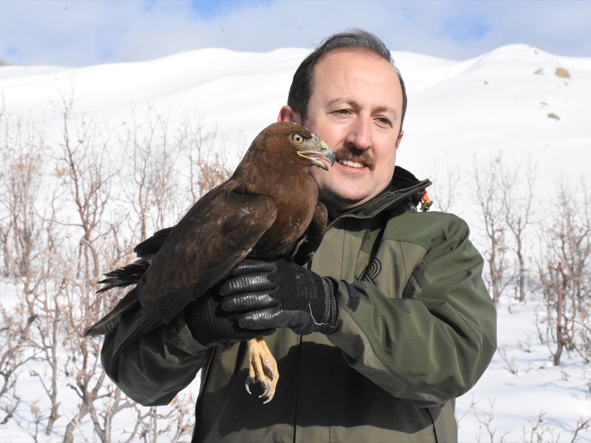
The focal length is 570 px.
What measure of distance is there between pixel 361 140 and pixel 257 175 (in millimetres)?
641

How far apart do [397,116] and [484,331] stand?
1246 millimetres

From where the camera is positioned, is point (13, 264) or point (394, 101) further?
point (13, 264)

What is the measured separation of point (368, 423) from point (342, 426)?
0.11 metres

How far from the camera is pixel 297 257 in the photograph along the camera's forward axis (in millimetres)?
2643

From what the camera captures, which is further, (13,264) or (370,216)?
(13,264)

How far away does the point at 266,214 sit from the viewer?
2.25 meters

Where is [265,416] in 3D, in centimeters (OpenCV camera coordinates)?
(-13, 82, 240)

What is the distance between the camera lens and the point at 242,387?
250 cm

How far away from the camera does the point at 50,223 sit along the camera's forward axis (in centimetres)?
1130

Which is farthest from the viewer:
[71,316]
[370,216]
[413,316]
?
[71,316]

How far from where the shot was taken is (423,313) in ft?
7.25

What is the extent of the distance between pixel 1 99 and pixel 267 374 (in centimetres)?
4026

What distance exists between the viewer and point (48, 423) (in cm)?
838

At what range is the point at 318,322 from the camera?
7.04ft

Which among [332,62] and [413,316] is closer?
[413,316]

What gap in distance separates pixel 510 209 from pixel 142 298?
24.3m

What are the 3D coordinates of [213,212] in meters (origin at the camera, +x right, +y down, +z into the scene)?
(-0.34, -0.04, 2.38)

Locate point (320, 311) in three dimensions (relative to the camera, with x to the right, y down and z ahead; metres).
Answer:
(0.09, 0.34, 2.13)

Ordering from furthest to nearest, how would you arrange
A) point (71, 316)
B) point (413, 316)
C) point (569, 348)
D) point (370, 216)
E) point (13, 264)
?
1. point (569, 348)
2. point (13, 264)
3. point (71, 316)
4. point (370, 216)
5. point (413, 316)

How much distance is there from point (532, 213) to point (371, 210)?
2054cm

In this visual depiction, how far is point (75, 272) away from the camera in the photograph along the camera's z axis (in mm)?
13430

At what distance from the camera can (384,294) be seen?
224cm
